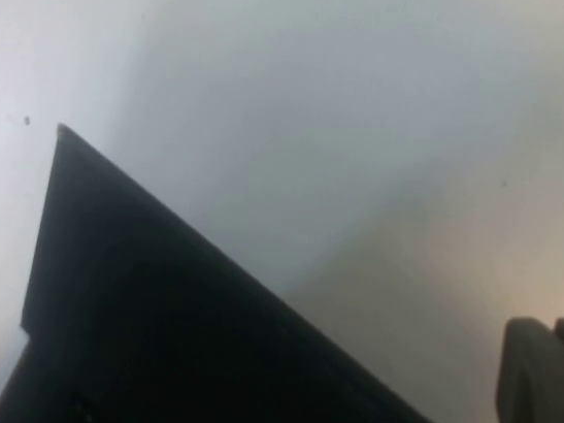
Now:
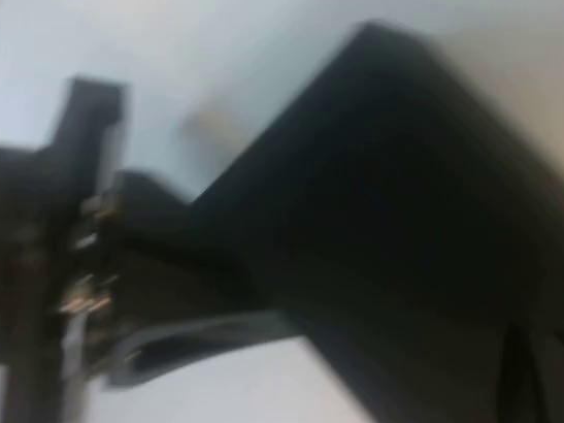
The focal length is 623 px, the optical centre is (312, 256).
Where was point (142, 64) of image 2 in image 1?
out of view
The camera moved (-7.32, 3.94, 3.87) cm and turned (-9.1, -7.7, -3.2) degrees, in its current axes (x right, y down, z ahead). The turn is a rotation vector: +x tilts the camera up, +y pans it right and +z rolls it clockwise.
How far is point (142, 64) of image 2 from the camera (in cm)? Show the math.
Same point in image 1: out of view, so can't triangulate
Depth by eye ≈ 25.6 cm
